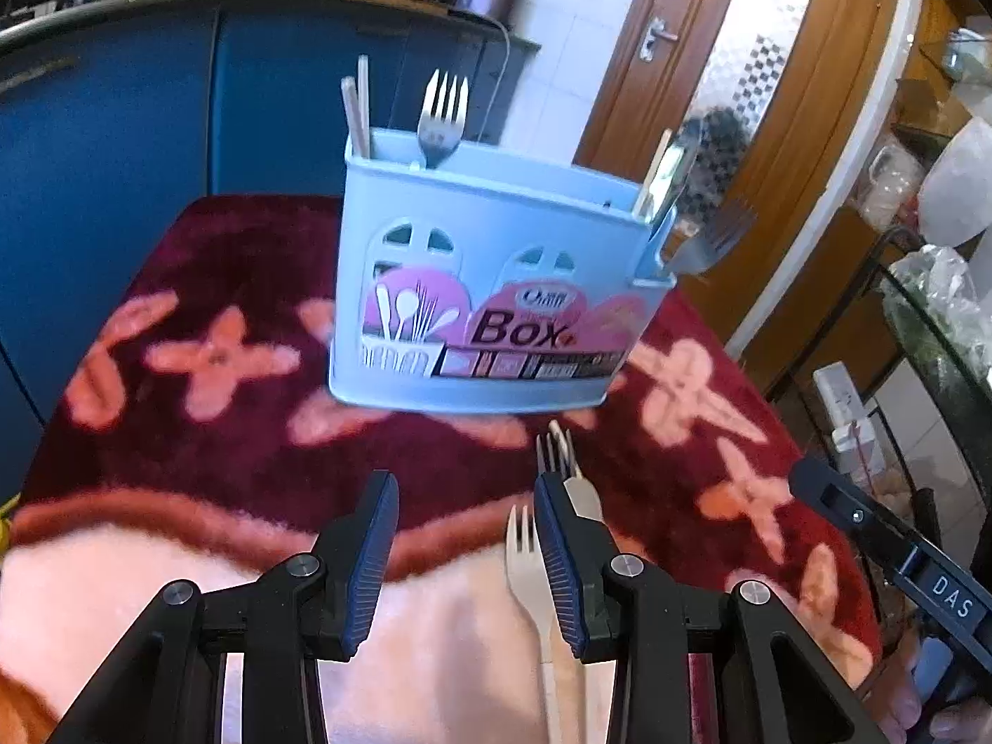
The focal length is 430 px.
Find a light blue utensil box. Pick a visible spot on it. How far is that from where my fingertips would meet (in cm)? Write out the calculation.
Where the fingertips would meet: pixel (468, 483), depth ≈ 13.1 cm
Light blue utensil box: pixel (499, 281), depth ≈ 20.2 cm
Ahead = object depth - fingertip depth = 20.2 - 13.1 = 7.1 cm
Right of the fingertips ≈ 1.5 cm
Down from the fingertips ≈ -7.7 cm
Straight-line distance = √(ahead² + right² + down²) = √(7.1² + 1.5² + (-7.7)²) = 10.6 cm
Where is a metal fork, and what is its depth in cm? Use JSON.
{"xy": [445, 100], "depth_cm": 20.2}
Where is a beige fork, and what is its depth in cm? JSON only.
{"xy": [527, 575], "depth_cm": 18.6}
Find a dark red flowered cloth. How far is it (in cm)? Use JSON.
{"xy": [199, 452], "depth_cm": 18.8}
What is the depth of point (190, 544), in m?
0.152
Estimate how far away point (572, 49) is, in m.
1.189
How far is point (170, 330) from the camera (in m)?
0.244
